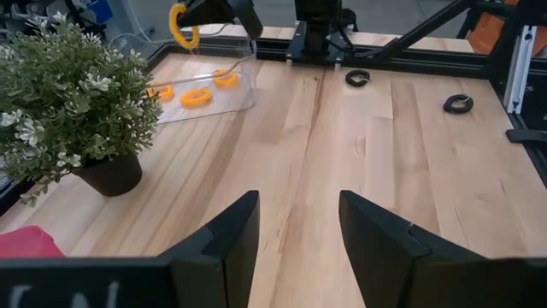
From the camera's point of view, is pixel <289, 43> or the tray at pixel <231, 101> farther away? Use a full sentence.
=> In terms of distance to the camera, between the tray at pixel <231, 101> and pixel <289, 43> the larger belongs to pixel <289, 43>.
I want to know how far pixel <432, 254> is from the camera. (in m) Tell me briefly.
=> Pixel <432, 254> lies at roughly 0.059 m from the camera.
I want to know how far pixel <106, 31> is from the tray at pixel <231, 101>. (in m) Use a full sentence.
=> Between pixel <106, 31> and the tray at pixel <231, 101>, the distance is 3.101 m.
how far pixel <493, 90> from pixel <289, 43>
(in m) Tell me briefly.
=> Pixel <493, 90> and pixel <289, 43> are 0.437 m apart.
Is the camera more than 2 m away from pixel <106, 31>? (yes/no)
=> yes
